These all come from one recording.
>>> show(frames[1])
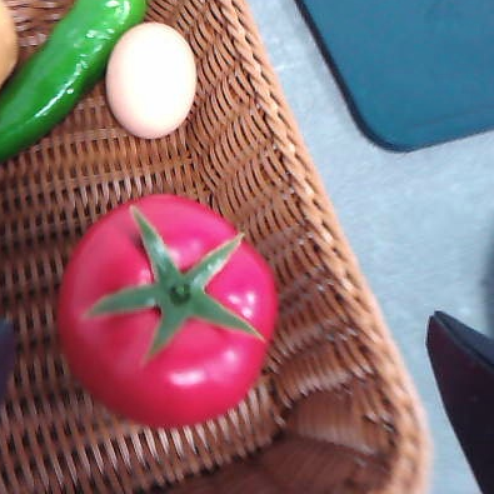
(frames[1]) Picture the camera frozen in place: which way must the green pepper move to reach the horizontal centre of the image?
right
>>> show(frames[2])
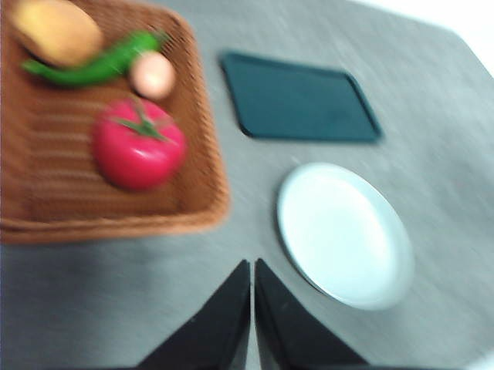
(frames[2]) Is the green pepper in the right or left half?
left
